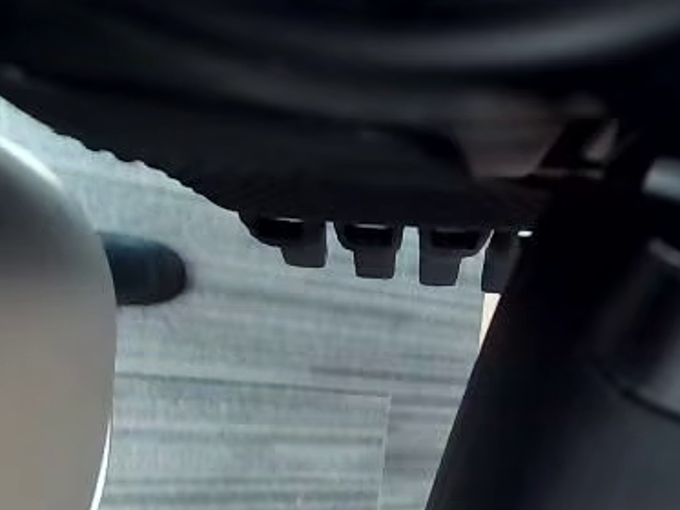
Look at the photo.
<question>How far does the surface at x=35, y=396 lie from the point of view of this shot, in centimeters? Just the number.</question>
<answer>13.3</answer>
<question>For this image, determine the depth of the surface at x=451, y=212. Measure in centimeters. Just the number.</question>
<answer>7.2</answer>
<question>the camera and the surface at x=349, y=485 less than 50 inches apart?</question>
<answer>Yes.</answer>
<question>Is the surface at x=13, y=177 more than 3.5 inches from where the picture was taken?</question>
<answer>Yes.</answer>
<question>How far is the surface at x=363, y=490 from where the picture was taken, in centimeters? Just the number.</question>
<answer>62.9</answer>
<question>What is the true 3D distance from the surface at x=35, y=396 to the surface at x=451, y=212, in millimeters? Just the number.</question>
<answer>111</answer>
